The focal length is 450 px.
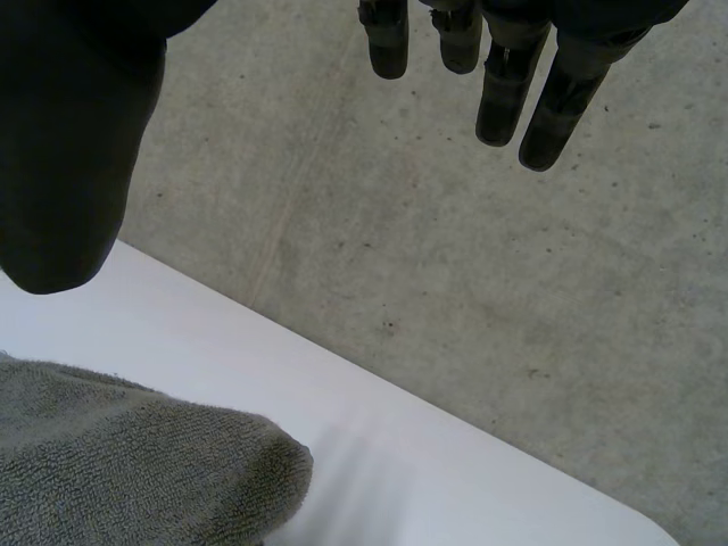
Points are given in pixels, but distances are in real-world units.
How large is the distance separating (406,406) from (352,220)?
0.880 ft

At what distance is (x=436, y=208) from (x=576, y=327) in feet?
0.780

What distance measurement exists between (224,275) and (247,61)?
32.1cm

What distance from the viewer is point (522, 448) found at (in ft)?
2.010

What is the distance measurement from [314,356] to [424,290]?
0.181m

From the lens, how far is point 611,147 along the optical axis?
0.542 m

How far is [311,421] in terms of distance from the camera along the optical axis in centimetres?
50.2

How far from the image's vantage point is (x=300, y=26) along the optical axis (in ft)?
2.045

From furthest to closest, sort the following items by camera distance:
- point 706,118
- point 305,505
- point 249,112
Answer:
point 249,112, point 706,118, point 305,505

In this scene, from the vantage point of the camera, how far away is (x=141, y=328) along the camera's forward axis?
537mm

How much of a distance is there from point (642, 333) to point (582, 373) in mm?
87

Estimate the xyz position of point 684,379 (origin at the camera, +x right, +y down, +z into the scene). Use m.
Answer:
(0.403, 0.137, 0.552)

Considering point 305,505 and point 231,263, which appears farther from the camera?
point 231,263

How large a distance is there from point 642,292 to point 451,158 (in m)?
0.292

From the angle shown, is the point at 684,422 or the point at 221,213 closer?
the point at 684,422

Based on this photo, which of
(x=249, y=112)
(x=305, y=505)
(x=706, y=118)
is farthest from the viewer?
(x=249, y=112)

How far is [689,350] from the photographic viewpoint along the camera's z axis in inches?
21.51

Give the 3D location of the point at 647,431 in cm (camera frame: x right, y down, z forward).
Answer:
(36.9, 20.8, 56.9)

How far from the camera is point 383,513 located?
42.2cm

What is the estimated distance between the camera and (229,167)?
678 millimetres

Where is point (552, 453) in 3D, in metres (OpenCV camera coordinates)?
(0.261, 0.250, 0.604)

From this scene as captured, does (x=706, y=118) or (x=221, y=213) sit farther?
(x=221, y=213)

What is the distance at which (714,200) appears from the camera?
52.1 centimetres
